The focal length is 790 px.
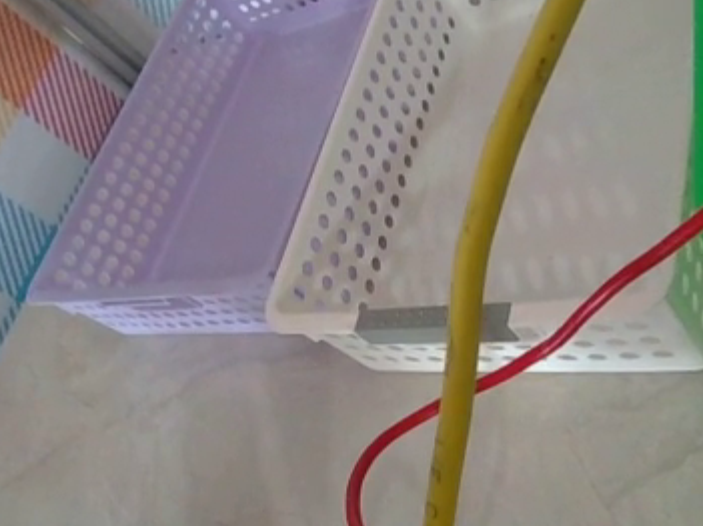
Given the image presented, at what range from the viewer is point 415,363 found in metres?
0.41

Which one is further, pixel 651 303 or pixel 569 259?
pixel 569 259

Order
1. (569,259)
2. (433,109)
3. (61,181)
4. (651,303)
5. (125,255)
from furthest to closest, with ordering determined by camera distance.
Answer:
(61,181), (125,255), (433,109), (569,259), (651,303)

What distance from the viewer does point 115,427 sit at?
58.1cm

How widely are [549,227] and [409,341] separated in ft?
0.41

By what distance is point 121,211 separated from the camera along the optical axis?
0.64 meters

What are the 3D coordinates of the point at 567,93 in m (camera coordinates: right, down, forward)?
(0.130, -0.102, 0.466)

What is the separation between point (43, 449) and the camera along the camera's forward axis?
0.63m

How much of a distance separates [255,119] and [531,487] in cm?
43.2

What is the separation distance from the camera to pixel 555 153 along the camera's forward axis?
0.45 meters

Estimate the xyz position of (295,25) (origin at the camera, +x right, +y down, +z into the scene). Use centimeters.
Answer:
(-4.9, -21.3, 71.8)

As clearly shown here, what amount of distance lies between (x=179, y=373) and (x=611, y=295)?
36.8 centimetres

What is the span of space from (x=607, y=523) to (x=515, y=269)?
148 millimetres

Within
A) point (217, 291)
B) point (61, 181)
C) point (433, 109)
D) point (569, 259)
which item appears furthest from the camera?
point (61, 181)

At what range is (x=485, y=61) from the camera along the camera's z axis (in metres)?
0.53

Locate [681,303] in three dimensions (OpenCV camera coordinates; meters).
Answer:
(0.127, 0.015, 0.291)

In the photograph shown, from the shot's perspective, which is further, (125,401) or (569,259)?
(125,401)

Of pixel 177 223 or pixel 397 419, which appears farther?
pixel 177 223

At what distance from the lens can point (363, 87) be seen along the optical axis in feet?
1.55

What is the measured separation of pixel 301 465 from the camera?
1.473 ft

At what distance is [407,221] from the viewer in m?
0.49

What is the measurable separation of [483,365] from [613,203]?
4.34 inches

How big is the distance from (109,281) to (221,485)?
21.6cm
